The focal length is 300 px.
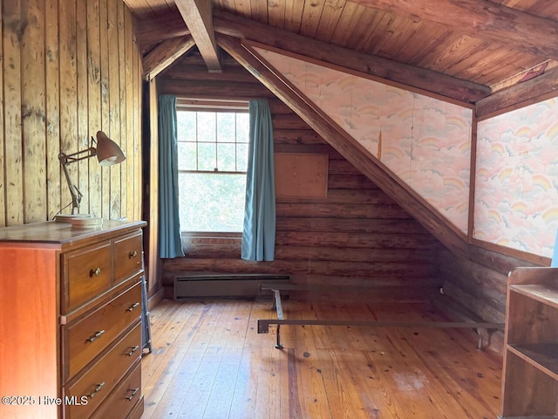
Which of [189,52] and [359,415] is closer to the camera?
[359,415]

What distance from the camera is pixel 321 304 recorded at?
11.7 ft

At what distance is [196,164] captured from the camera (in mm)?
3682

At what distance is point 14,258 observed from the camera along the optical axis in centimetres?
103

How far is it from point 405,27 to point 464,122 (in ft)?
3.41

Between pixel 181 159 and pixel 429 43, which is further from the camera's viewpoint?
pixel 181 159

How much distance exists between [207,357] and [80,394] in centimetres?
127

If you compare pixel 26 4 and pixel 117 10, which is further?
pixel 117 10

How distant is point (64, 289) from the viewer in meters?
1.06

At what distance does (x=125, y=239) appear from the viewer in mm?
1481

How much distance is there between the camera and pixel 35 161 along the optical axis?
155 centimetres

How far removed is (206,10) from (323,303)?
10.3 feet

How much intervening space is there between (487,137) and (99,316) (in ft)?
9.69

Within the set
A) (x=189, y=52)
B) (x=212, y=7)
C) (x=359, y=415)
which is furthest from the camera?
(x=189, y=52)

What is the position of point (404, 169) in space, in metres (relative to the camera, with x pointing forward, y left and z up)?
(2.58, -1.08, 0.34)

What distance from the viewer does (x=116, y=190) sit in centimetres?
246

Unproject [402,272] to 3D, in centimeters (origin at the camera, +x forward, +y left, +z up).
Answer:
(375, -153, -79)

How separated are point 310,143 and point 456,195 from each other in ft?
5.41

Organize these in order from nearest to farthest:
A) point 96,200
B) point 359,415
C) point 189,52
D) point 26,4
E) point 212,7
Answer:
point 26,4
point 359,415
point 96,200
point 212,7
point 189,52

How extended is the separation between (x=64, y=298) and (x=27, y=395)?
0.36m

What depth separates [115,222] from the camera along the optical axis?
1.62m

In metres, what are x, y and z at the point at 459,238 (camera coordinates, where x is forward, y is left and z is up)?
(2.81, -1.68, -0.27)

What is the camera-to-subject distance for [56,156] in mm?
1712
